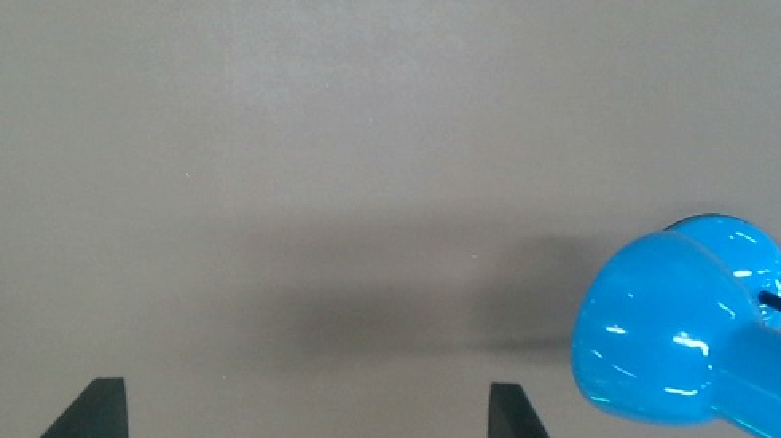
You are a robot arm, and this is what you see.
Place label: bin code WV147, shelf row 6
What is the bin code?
WV147

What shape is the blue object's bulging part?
Rounded, like a dome

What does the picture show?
A plain grey-brown surface with soft shadows, a shiny blue rounded object at the right edge, and two dark gripper tips at the bottom.

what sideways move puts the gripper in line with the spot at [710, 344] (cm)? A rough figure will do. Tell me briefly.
It comes to 19cm right.

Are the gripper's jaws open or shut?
The gripper's jaws are open, with a wide gap between them.

